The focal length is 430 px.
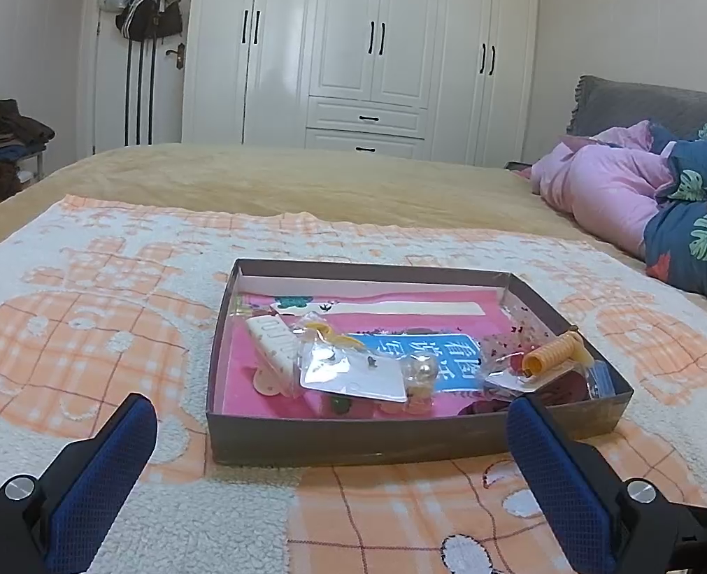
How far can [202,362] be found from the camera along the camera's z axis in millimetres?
310

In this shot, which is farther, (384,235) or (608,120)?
(608,120)

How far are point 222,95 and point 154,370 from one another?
253.4 centimetres

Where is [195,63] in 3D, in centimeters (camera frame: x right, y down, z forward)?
(-95.8, -138.2, 227.2)

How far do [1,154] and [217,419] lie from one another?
2.21m

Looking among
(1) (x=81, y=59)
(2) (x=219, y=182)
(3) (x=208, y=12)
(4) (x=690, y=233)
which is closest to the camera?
(4) (x=690, y=233)

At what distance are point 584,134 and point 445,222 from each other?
1620 millimetres

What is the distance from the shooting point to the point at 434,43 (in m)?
2.48

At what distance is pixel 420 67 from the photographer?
99.66 inches

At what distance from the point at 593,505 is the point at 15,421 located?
0.30m

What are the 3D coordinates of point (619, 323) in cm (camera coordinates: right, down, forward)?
(32.9, 4.5, 45.7)

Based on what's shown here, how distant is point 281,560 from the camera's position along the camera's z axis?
168 millimetres

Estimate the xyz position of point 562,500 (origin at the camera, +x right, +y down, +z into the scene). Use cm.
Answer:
(4.4, 4.4, 7.4)

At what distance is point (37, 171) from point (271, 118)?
4.778ft

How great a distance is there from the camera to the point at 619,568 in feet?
0.15

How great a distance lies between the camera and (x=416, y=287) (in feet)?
1.48

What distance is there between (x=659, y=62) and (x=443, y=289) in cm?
212.2

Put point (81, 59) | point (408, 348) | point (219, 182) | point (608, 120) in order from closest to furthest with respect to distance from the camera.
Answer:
1. point (408, 348)
2. point (219, 182)
3. point (608, 120)
4. point (81, 59)

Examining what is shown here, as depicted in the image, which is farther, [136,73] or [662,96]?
[136,73]

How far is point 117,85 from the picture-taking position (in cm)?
263.2

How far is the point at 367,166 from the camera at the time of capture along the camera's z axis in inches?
54.87

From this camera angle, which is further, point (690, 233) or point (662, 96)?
point (662, 96)

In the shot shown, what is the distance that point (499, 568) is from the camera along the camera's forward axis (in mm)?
173
